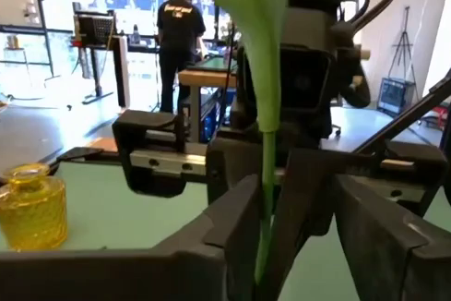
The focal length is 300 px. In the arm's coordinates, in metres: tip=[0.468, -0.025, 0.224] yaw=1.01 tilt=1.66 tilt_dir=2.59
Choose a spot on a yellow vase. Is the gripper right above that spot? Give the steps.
Yellow vase: at (28, 202)
Where the gripper would land: (291, 246)
Gap right in the picture ~ -0.280 m
Gap up in the picture ~ 0.208 m
Picture right, in the arm's axes = (cos(yaw), sin(yaw)) = (cos(1.01), sin(1.01)) = (0.532, 0.847)
Picture up, in the arm's axes = (-sin(yaw), cos(yaw)) = (-0.847, 0.532)
Move = gap right * picture right + gap up * picture up = -0.280 * (0.532, 0.847) + 0.208 * (-0.847, 0.532) = (-0.325, -0.127) m
Goal = tip + move = (0.468, -0.025) + (-0.325, -0.127) = (0.143, -0.152) m
Distance to move = sqrt((-0.325)**2 + (-0.127)**2) = 0.349 m
Lined up (within 0.02 m)? 0.349 >= 0.02, so no
